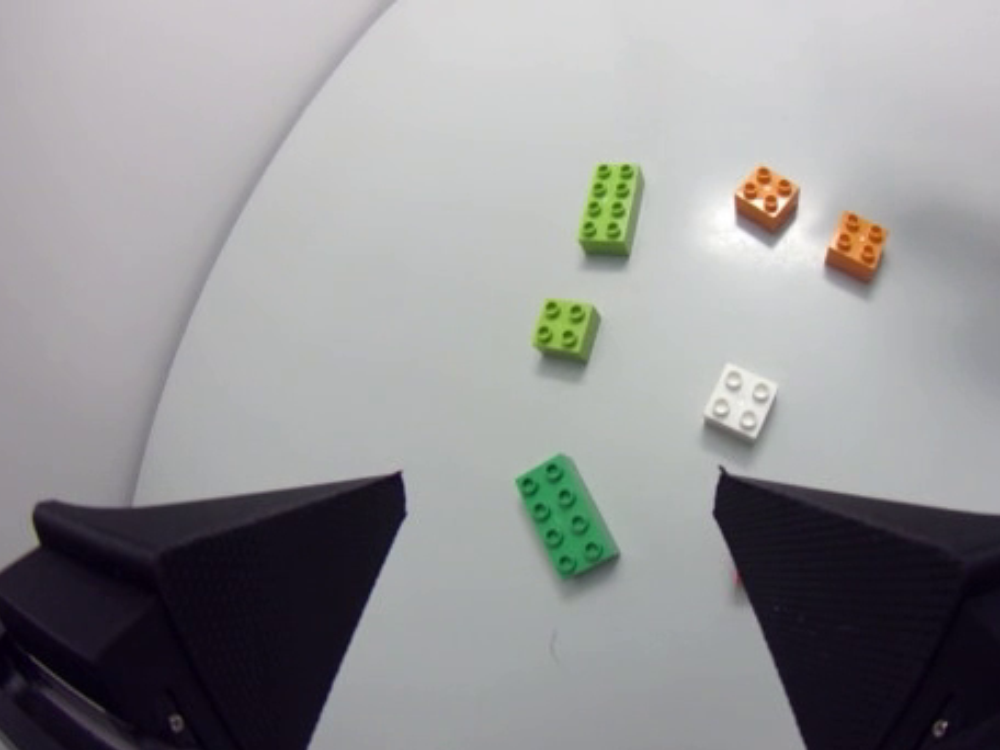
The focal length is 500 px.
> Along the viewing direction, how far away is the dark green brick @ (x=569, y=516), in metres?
~0.256 metres.
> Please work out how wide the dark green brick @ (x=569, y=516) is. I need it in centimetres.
~3.6 centimetres.
